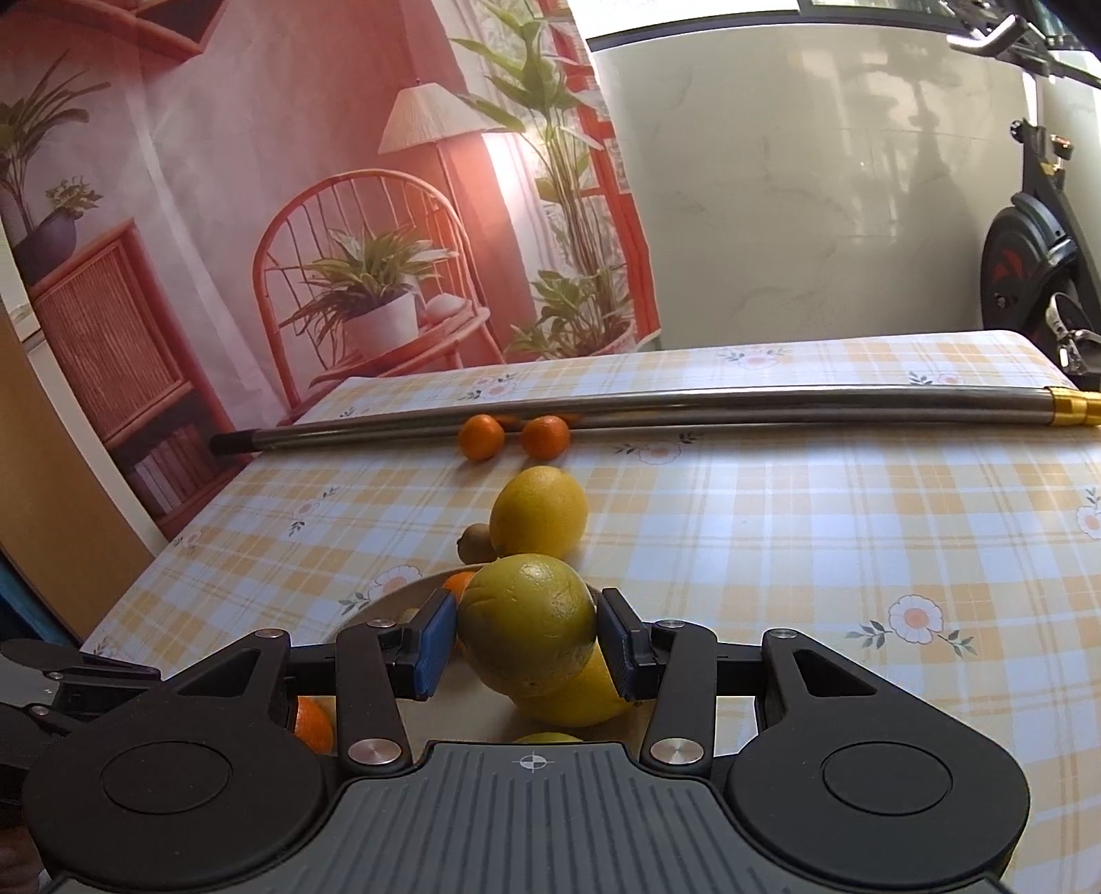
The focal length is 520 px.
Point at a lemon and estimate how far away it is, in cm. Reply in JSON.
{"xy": [541, 514], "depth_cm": 28.1}
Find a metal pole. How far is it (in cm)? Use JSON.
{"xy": [869, 405], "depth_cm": 30.3}
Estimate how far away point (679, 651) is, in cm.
8.6
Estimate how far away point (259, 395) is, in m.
0.757
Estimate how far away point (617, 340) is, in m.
1.195
